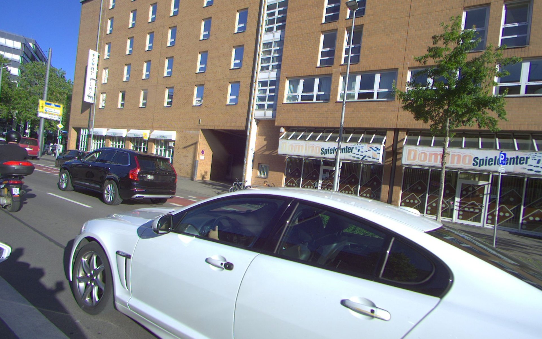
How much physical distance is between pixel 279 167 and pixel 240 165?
31.3ft

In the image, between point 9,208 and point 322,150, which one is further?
point 322,150

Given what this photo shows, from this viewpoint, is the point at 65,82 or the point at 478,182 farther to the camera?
the point at 65,82

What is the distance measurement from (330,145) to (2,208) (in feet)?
48.1

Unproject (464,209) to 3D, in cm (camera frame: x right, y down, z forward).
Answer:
(1004, 161, 1456)

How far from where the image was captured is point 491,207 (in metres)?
14.0

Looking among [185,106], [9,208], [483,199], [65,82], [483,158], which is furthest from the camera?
[65,82]

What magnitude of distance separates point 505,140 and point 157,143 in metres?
26.8

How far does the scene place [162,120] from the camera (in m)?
26.3

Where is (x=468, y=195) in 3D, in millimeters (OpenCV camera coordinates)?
(10196, 916, 14481)

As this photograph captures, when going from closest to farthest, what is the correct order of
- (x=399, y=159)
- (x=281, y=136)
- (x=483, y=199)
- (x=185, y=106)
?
(x=483, y=199)
(x=399, y=159)
(x=281, y=136)
(x=185, y=106)

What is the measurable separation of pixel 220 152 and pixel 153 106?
26.5 feet

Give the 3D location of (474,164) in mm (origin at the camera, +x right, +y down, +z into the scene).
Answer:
(9641, -562, 13269)

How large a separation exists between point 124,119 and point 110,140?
324 cm

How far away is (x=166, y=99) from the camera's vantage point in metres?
26.3

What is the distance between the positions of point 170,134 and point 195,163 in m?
3.99

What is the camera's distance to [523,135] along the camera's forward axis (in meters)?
13.4

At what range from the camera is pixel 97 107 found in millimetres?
32371

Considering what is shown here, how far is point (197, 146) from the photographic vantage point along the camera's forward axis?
2368cm

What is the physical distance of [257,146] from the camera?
69.7ft

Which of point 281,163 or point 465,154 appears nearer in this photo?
point 465,154

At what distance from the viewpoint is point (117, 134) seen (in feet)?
96.1

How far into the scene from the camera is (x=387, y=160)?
1639cm
